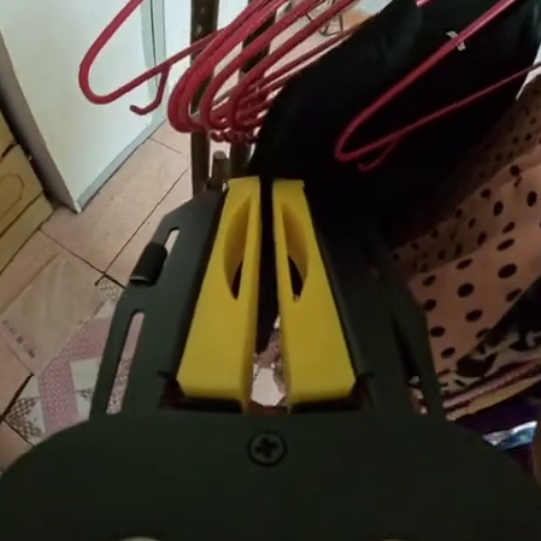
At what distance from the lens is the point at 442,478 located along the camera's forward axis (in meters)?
0.050

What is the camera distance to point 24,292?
1.315 m

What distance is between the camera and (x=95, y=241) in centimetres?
147.8

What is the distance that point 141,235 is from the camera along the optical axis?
1540 mm

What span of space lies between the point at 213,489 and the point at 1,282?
1747 mm

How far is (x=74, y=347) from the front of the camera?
51.45 inches

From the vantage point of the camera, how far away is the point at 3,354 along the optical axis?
1205mm

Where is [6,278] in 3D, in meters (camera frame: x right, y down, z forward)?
(-1.211, 0.101, 1.307)

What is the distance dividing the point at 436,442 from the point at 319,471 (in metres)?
0.021

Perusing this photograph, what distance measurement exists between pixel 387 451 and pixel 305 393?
0.067 ft

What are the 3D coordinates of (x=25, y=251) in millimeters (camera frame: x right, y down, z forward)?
(-1154, -37, 1372)

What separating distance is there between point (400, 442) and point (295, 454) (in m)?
0.018

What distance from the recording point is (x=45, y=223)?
4.727 ft

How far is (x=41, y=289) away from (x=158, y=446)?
1635mm

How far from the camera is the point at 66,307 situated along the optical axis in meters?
1.350

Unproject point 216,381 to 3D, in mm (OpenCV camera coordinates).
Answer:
(-11, 23, 69)

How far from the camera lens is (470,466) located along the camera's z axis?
5.0 centimetres
